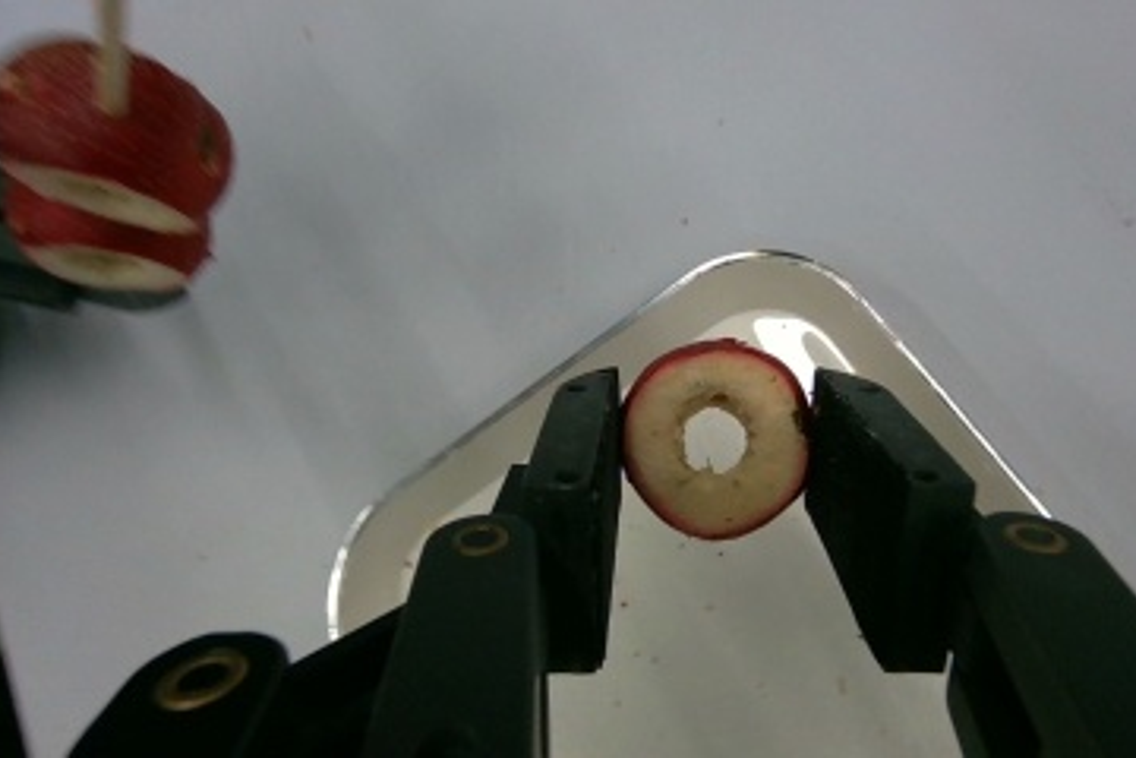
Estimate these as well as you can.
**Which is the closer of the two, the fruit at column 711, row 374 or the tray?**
The fruit.

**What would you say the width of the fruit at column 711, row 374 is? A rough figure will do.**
Approximately 0.02 m.

